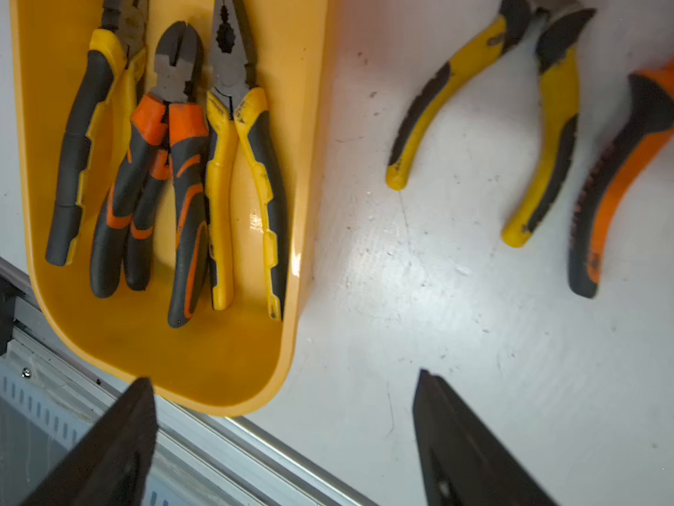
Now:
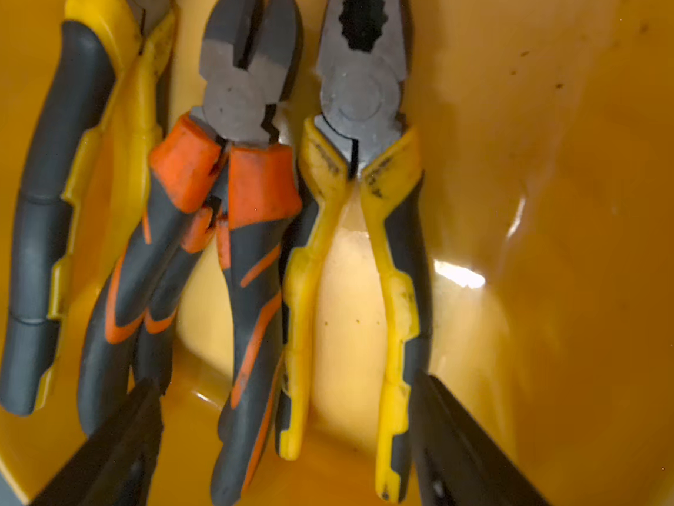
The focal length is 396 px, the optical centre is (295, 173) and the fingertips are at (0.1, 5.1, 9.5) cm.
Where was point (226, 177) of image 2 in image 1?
[168, 121]
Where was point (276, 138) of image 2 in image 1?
[192, 100]
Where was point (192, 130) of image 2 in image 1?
[151, 98]
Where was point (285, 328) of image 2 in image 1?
[207, 212]
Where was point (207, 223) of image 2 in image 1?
[164, 160]
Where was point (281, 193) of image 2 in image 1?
[195, 124]
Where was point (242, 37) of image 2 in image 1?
[173, 51]
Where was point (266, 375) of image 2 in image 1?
[193, 229]
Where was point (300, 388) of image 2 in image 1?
[222, 258]
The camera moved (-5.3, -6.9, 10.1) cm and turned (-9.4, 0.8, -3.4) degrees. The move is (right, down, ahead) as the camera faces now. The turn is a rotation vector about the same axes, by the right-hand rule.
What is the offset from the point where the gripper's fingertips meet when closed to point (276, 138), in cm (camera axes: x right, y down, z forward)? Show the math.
Match in image 1: (192, 100)
Lens distortion: small
Corrected for the turn = (192, 100) rotated by (9.4, -0.8, 3.4) degrees = (188, 23)
Disparity in y = 23 - 138 = -115 px
Pixels from centre = 23 - 173 = -150 px
Depth = (focal length · move down - pixels from centre · move ahead) / disparity = (396 · (-6.9) - (-150) · 10.1) / (-115) = (-2732.4 - (-1515)) / (-115) = -1217.4 / (-115) = 10.6 cm
Right of the camera = (x - centre x) · depth / focal length = (276 - 295) · 10.6 / 396 = -0.5 cm
Down from the camera = (y - centre y) · depth / focal length = (138 - 173) · 10.6 / 396 = -0.9 cm
From the fingertips = (right, down, depth) - fingertips = (-0.5, -0.9, 10.6) - (0.1, 5.1, 9.5) = (-0.6, -6.0, 1.1) cm
Would closing now pinch that exact spot? no
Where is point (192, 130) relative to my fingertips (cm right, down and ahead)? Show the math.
Match in image 1: (151, 98)
Lens distortion: small
Corrected for the turn = (151, 98) rotated by (9.4, -0.8, 3.4) degrees = (145, 18)
Disparity in y = 18 - 130 = -112 px
Pixels from centre = 18 - 173 = -155 px
Depth = (focal length · move down - pixels from centre · move ahead) / disparity = (396 · (-6.9) - (-155) · 10.1) / (-112) = (-2732.4 - (-1565.5)) / (-112) = -1166.9 / (-112) = 10.4 cm
Right of the camera = (x - centre x) · depth / focal length = (192 - 295) · 10.4 / 396 = -2.7 cm
Down from the camera = (y - centre y) · depth / focal length = (130 - 173) · 10.4 / 396 = -1.1 cm
From the fingertips = (right, down, depth) - fingertips = (-2.7, -1.1, 10.4) - (0.1, 5.1, 9.5) = (-2.8, -6.2, 0.9) cm
Would closing now pinch that exact spot? no
